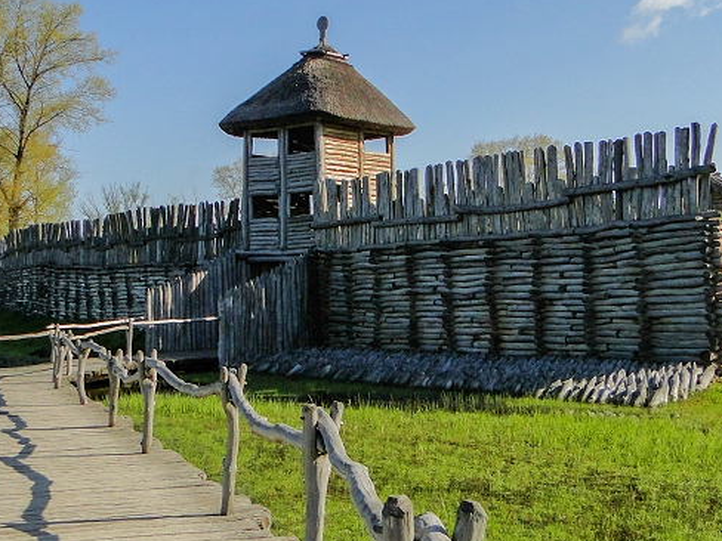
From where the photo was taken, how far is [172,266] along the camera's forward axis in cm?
2404

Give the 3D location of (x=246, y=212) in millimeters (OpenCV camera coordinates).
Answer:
(-2952, -1508, 22026)

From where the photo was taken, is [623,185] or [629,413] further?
[623,185]

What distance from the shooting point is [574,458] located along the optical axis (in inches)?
359

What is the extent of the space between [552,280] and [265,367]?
6.56 m

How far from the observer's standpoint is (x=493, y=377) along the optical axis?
598 inches

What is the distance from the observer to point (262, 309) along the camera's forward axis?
19.1 metres

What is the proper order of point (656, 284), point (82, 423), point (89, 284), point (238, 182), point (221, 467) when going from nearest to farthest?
point (221, 467)
point (82, 423)
point (656, 284)
point (89, 284)
point (238, 182)

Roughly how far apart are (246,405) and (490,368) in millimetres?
9529

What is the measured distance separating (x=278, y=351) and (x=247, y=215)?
14.2 feet

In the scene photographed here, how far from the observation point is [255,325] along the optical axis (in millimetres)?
19004

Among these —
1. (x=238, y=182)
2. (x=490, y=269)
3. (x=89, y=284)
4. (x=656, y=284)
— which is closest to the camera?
(x=656, y=284)

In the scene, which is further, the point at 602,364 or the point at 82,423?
the point at 602,364

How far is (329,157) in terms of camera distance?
70.9 ft

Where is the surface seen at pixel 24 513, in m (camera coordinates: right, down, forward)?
(-2.62, 1.89, 6.71)

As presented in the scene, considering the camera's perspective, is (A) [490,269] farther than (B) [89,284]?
No

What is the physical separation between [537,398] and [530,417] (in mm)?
1852

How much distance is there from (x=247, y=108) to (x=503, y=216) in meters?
8.64

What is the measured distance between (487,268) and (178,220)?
10.5 m

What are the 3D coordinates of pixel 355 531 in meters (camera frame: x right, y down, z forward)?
(-0.04, 2.05, 6.85)

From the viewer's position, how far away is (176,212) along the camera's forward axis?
2413 centimetres

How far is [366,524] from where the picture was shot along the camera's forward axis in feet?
12.6

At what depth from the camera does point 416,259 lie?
59.8ft
